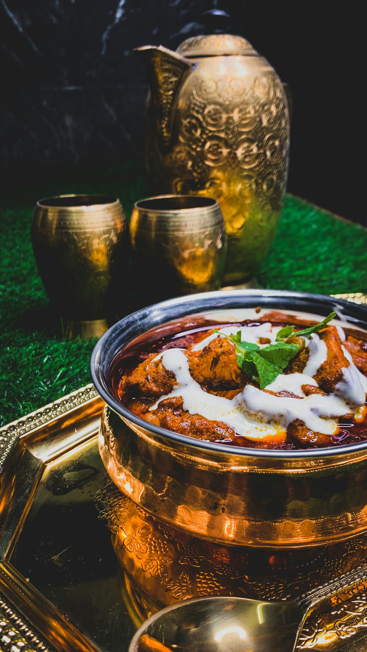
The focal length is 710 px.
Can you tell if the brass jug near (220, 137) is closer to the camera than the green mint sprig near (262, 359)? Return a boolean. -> False
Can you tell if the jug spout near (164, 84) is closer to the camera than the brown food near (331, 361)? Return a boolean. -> False
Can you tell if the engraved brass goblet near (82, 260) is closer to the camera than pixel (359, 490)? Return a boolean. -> False
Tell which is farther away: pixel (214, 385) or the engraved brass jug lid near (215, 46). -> It would be the engraved brass jug lid near (215, 46).
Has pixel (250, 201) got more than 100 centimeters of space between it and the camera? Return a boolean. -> False
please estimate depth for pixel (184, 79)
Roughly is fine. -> Depth: 0.61 meters.
